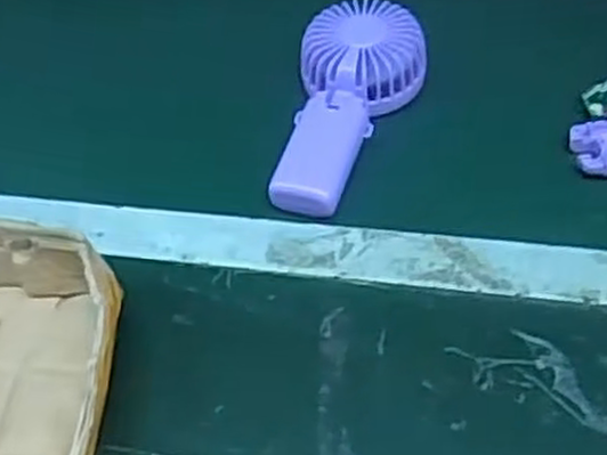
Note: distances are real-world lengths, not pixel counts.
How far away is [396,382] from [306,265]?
97 millimetres

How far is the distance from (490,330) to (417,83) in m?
0.207

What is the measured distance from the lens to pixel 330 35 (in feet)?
2.021

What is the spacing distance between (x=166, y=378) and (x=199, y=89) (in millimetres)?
451

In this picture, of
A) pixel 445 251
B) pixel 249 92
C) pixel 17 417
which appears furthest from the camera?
pixel 249 92

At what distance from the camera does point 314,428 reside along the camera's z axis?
45.1 cm

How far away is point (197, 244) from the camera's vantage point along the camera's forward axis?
0.539 meters

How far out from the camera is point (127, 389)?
469 mm

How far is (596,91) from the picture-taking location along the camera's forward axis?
1.999 feet

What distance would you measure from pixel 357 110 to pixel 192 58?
0.333 m

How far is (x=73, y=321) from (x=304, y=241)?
0.149m

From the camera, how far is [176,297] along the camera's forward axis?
513 millimetres

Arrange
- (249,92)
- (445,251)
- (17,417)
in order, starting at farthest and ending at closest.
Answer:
(249,92)
(445,251)
(17,417)

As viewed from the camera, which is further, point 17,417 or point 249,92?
point 249,92

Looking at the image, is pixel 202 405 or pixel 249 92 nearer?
pixel 202 405

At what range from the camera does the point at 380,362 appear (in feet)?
1.576

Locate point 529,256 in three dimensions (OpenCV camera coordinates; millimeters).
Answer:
(134, 18, 515)

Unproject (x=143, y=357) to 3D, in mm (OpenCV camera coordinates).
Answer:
(-92, 74, 484)

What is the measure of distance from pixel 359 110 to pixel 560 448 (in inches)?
10.18

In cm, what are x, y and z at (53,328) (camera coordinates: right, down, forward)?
(-14.4, 5.9, 48.6)

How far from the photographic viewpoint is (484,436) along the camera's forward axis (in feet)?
1.467

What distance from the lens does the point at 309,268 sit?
1.720 feet
